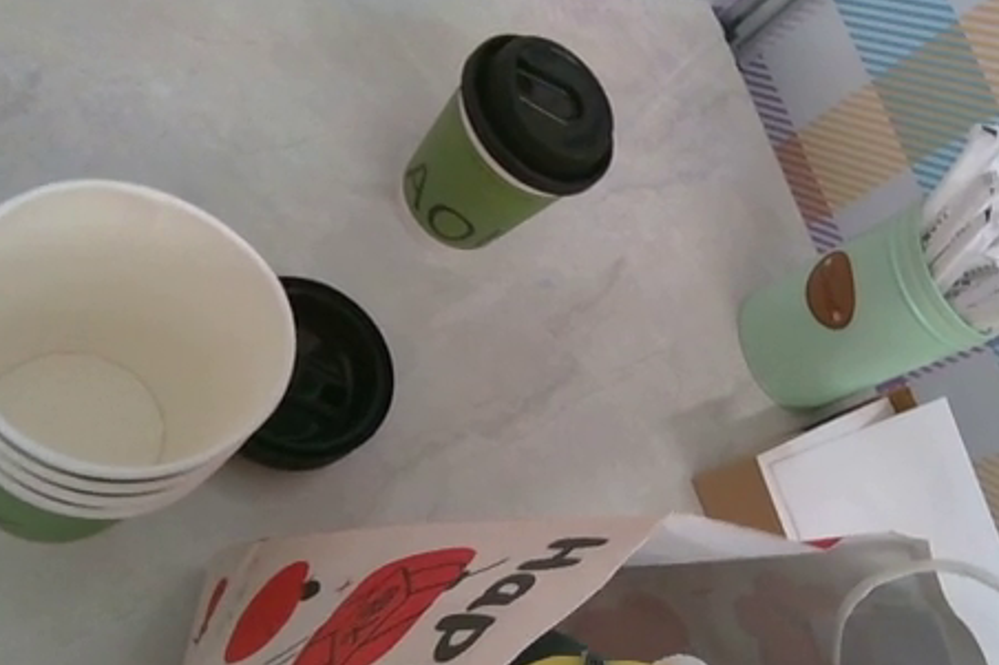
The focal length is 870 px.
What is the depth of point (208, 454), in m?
0.24
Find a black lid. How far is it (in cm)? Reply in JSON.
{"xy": [533, 102], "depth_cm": 42.5}
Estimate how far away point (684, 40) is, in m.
0.75
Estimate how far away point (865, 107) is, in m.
0.79
